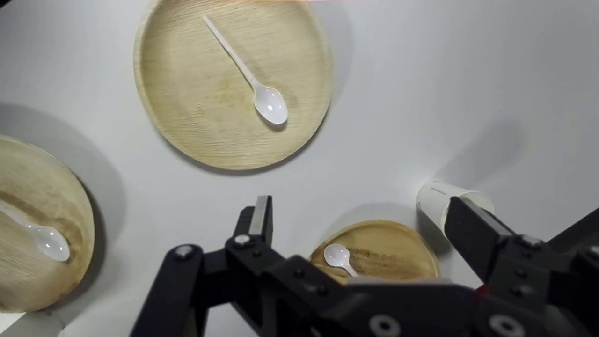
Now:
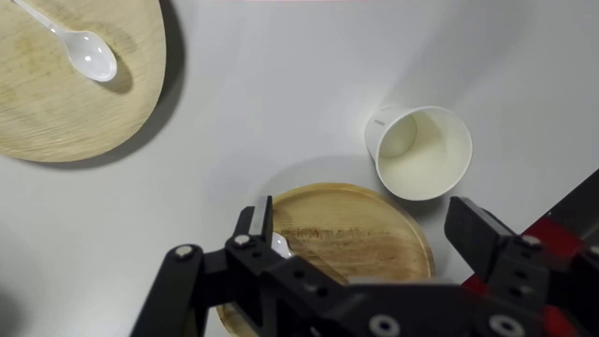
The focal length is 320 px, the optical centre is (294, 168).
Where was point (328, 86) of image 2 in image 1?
[404, 158]
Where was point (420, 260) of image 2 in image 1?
hidden
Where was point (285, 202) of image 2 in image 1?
[355, 229]
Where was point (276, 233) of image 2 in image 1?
[345, 249]
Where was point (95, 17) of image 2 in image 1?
[278, 79]
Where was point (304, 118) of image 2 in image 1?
[384, 175]
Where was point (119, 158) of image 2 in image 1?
[254, 173]
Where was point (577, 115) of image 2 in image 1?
[538, 210]
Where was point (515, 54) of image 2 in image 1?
[513, 166]
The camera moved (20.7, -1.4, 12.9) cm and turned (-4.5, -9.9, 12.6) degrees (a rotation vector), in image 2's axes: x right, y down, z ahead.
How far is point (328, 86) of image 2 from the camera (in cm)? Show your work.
Match in image 1: (404, 158)
Lens distortion: small
Without the rotation = (404, 158) rotated by (4.5, 9.9, -12.6) degrees = (463, 99)
Parallax in x = 463 − 328 = 135 px
Pixels from centre = 463 − 294 = 169 px
Depth = (focal length × move right − pixels from centre × move ahead) / parallax = (320 × 20.7 − 169 × 12.9) / 135 = (6624 − 2180.1) / 135 = 4443.9 / 135 = 32.9 cm
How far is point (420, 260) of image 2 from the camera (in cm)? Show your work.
Match in image 1: hidden, so can't triangulate
Depth by eye ≈ 37.6 cm
